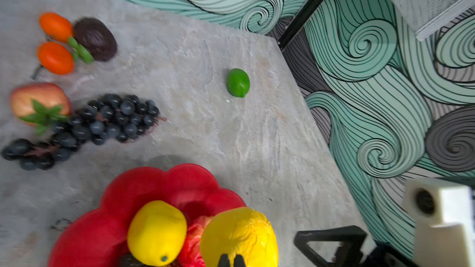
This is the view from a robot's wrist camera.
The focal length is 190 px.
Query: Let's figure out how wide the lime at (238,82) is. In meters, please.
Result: Approx. 0.06 meters
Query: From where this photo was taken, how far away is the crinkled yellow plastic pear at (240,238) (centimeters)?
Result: Approx. 12 centimeters
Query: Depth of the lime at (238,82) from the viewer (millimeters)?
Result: Approx. 437 millimeters
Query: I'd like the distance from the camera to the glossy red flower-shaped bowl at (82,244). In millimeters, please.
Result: Approx. 207 millimeters
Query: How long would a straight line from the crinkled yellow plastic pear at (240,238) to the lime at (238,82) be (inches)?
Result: Approx. 15 inches
